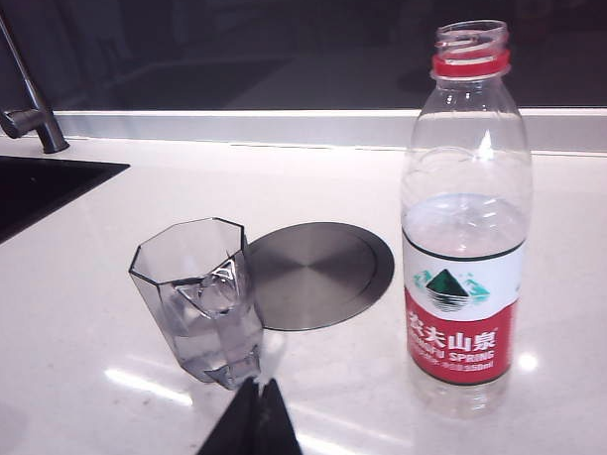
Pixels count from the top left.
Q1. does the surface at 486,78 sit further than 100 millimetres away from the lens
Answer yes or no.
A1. Yes

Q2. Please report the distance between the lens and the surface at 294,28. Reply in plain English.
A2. Depth: 672 millimetres.

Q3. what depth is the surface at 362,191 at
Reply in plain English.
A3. Roughly 570 millimetres.

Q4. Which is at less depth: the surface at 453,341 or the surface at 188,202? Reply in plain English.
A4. The surface at 453,341 is in front.

